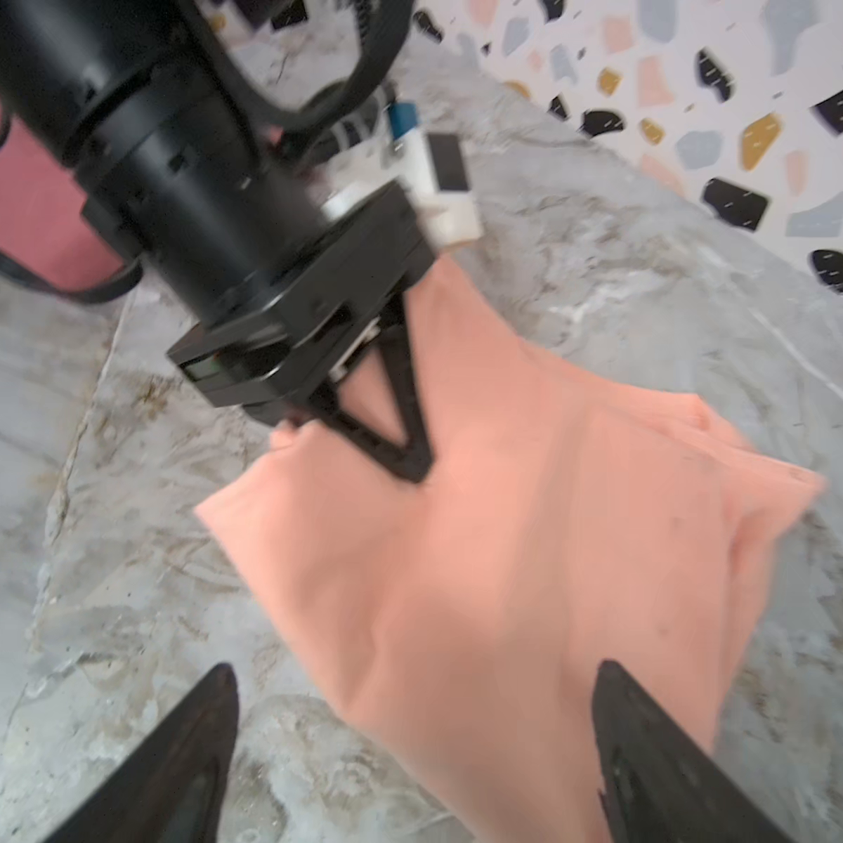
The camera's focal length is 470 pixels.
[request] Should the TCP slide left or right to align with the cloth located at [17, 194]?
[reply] left
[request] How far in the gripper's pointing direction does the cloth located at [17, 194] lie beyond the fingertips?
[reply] 28.5 cm
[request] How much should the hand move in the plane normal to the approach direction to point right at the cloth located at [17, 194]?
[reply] 26.2 cm left and 7.0 cm up
